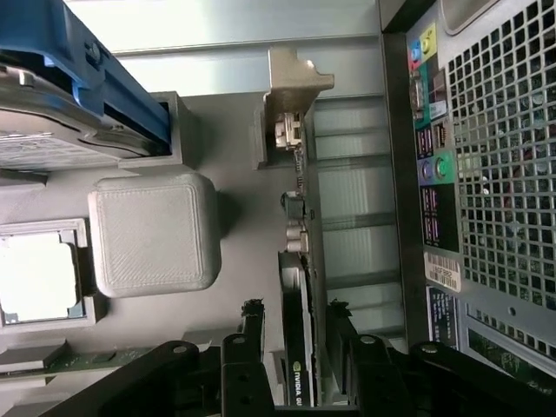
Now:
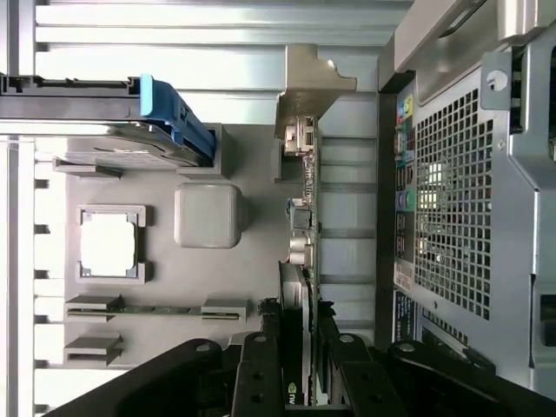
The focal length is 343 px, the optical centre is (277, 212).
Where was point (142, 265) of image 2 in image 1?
[90, 298]
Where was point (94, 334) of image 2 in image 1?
[34, 398]
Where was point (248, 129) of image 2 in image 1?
[216, 101]
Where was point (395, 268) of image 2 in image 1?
[427, 260]
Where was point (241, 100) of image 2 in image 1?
[201, 61]
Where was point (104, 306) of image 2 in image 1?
[40, 363]
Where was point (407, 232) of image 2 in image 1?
[444, 211]
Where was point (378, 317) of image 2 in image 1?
[409, 321]
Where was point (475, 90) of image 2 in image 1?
out of view
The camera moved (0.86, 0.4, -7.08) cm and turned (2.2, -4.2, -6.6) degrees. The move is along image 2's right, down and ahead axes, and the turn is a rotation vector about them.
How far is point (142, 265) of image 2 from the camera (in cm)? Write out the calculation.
Same point in image 1: (90, 298)
Lens distortion: small
With the camera's turn undone = (90, 298) rotated by (-2.2, 4.2, 6.6) degrees = (111, 289)
Disparity in x = 111 - 142 = -31 px
Pixels from centre = 111 - 277 = -166 px
Depth = (focal length × move right - pixels from centre × move ahead) / disparity = (343 × 0.86 - (-166) × (-7.08)) / (-31) = (294.98 - 1175.28) / (-31) = -880.3 / (-31) = 28.4 cm
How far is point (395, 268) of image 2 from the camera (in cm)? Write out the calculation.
Same point in image 1: (427, 260)
Lens distortion: small
With the camera's turn undone = (427, 260) rotated by (-2.2, 4.2, 6.6) degrees = (451, 295)
Disparity in x = 451 - 395 = 56 px
Pixels from centre = 451 - 277 = 174 px
Depth = (focal length × move right - pixels from centre × move ahead) / disparity = (343 × 0.86 - 174 × (-7.08)) / 56 = (294.98 - (-1231.92)) / 56 = 1526.9 / 56 = 27.3 cm
